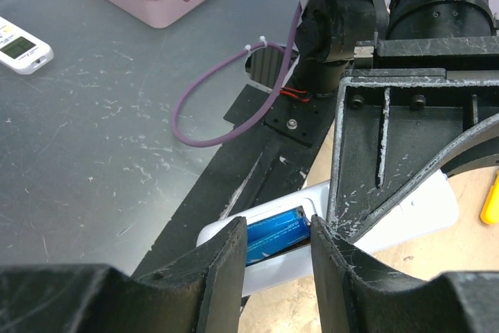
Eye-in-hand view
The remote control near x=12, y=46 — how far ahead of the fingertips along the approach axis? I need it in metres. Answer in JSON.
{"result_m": 0.274}
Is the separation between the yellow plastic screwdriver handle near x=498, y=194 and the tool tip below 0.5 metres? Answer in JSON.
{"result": true}
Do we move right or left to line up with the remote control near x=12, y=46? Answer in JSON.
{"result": "left"}
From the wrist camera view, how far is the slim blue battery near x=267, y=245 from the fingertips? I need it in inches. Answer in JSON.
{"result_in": 0.6}
